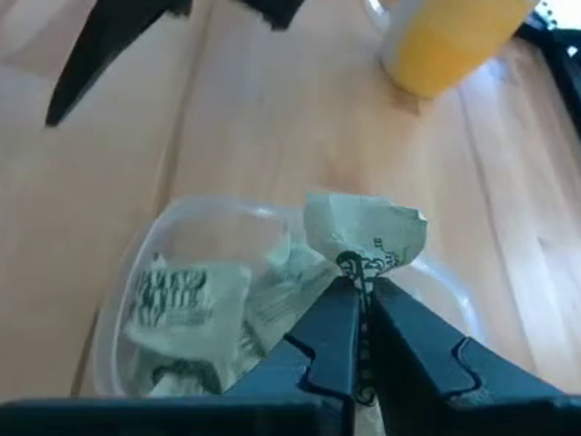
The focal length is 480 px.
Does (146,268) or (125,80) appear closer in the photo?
(146,268)

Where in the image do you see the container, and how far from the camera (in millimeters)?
(456, 18), 308 millimeters

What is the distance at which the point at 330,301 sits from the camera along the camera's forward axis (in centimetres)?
9.1

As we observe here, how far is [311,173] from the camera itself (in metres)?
0.281

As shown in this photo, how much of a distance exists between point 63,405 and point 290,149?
0.256 meters

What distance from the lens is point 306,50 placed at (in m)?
0.351

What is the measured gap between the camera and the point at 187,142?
26.1 cm

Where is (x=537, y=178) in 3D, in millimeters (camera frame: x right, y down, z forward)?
(198, -31, 370)

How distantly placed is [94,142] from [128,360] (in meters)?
0.127

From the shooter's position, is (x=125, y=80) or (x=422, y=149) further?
(x=422, y=149)

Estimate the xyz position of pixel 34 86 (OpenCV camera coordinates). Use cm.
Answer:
(-12.6, -6.5, 24.6)

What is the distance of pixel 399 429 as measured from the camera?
82mm

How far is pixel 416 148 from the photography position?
1.094ft

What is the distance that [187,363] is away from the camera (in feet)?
0.509

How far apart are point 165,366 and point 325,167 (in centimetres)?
16.6

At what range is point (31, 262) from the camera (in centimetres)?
19.7

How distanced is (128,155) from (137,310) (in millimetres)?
108

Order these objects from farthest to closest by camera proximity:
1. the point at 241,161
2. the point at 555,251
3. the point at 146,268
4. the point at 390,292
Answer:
the point at 555,251, the point at 241,161, the point at 146,268, the point at 390,292
